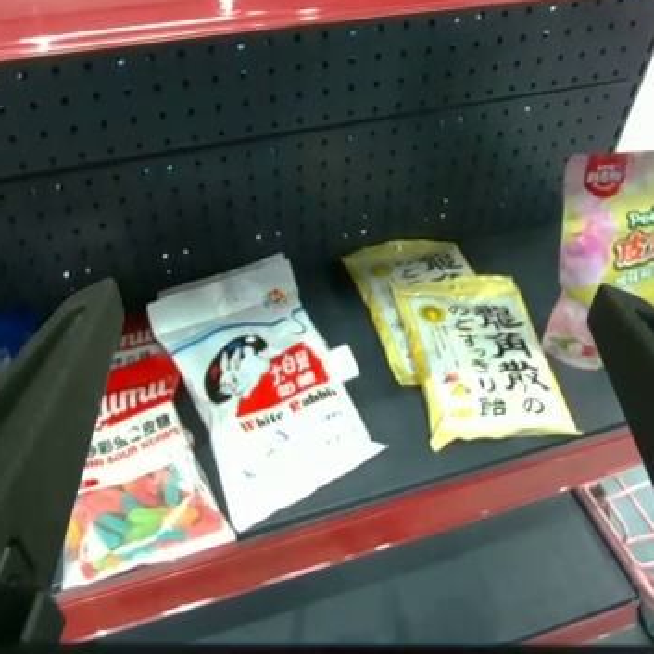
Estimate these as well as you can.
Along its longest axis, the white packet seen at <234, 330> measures 215 millimetres.
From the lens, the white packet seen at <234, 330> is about 551 millimetres away.
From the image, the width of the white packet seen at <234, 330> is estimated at 123 millimetres.
